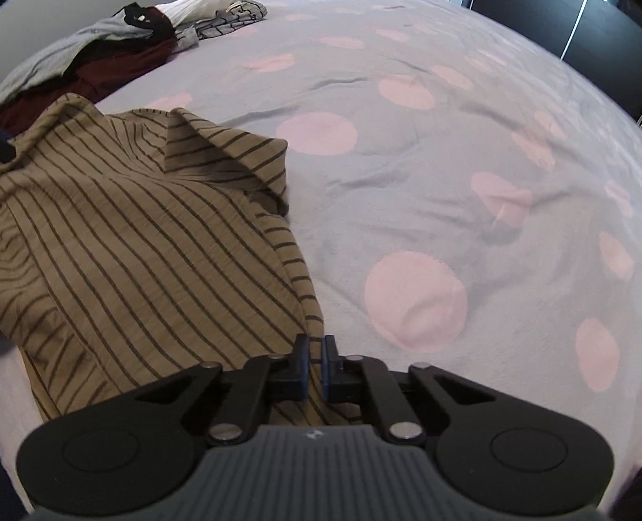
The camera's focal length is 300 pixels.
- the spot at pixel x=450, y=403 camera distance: 6 cm.
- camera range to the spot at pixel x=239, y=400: 7 cm.
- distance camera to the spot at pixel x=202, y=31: 39 cm.
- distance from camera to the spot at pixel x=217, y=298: 15 cm.
